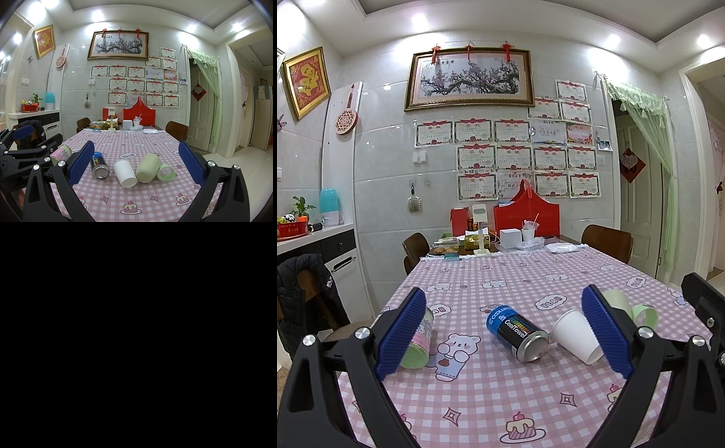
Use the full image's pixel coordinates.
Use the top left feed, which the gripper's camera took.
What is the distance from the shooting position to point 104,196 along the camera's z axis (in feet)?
0.736

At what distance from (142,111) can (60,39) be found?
2.085 metres

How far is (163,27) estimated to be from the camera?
146.4cm

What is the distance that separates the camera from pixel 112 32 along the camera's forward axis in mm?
1381

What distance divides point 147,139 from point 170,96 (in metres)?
0.992

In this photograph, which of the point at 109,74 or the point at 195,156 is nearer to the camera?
the point at 195,156

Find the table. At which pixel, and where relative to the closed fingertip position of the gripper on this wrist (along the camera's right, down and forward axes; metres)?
(136, 201), offset (0.001, 0.218, 0.090)

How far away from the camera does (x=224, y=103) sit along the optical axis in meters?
1.605

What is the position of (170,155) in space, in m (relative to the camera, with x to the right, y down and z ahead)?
(0.186, 0.239, 0.512)

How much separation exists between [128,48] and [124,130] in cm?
123.3

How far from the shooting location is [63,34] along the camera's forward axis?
1.282m

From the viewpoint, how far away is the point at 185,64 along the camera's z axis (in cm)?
154.8

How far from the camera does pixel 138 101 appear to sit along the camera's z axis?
1422 mm

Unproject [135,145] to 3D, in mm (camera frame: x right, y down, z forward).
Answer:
(-3, 222, 669)

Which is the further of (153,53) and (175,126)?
(153,53)

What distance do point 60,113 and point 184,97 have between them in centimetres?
204.9

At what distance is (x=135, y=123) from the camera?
113.5 cm

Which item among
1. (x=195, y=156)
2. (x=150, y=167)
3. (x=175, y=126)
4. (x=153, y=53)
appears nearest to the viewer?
(x=195, y=156)

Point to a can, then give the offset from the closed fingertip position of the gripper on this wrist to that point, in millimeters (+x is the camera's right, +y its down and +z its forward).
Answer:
[99, 166], offset (-123, 148, 176)
